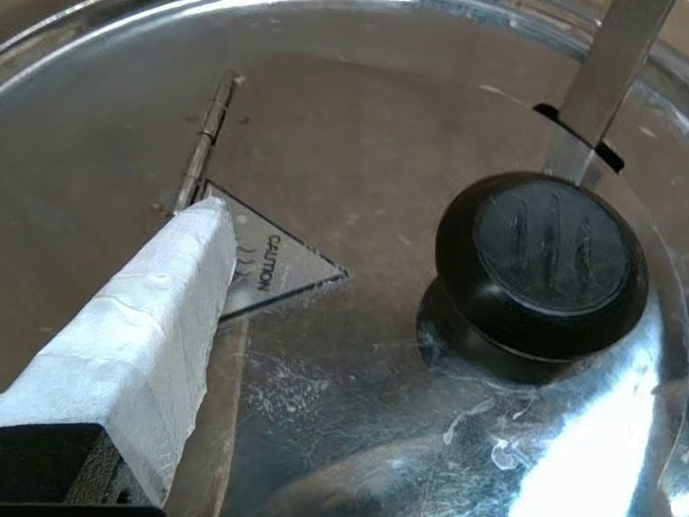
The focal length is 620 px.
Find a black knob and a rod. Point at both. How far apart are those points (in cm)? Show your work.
Black knob: pixel (544, 258), depth ≈ 12.5 cm
Rod: pixel (630, 27), depth ≈ 15.7 cm
Difference across the image ≈ 6.6 cm
Depth difference = 15.7 - 12.5 = 3.2 cm
Straight-line distance = √(difference across the image² + depth difference²) = √(6.6² + 3.2²) = 7.3 cm
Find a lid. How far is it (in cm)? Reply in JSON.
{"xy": [338, 131], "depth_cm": 16.9}
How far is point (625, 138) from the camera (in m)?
0.180
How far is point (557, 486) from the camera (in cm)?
12.5
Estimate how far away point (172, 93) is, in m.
0.168
